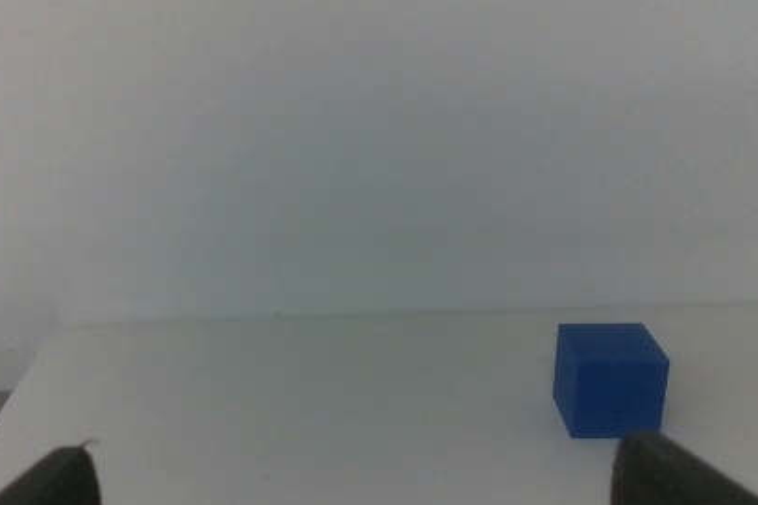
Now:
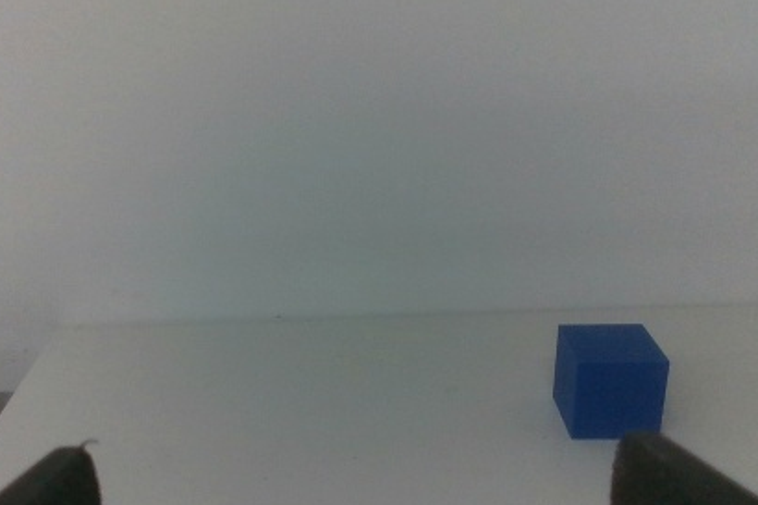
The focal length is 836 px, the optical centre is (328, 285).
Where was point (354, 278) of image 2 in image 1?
[353, 277]
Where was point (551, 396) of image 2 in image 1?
[551, 395]
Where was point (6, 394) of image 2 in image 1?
[5, 393]
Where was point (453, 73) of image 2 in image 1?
[454, 71]
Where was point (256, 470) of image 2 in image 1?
[255, 469]
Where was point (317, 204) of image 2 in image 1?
[316, 203]
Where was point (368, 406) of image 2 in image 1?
[368, 405]
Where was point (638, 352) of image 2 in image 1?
[639, 351]
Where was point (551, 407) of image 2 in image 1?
[551, 407]
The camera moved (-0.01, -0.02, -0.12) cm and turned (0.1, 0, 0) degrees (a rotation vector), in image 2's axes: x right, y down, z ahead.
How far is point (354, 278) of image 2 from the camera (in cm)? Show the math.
Match in image 1: (353, 277)
Lens distortion: small
Without the rotation = (353, 277) rotated by (-0.1, 0, 0) degrees = (353, 278)
Parallax in x = 353 - 354 = -1 px, too small to triangulate
Estimated depth ~ 64.0 cm
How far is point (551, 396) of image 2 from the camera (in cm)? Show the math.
Match in image 1: (551, 395)
Lens distortion: small
Without the rotation = (551, 395) rotated by (-0.1, 0, 0) degrees = (551, 396)
Parallax in x = 551 - 551 = 0 px, too small to triangulate
Estimated depth ~ 53.4 cm
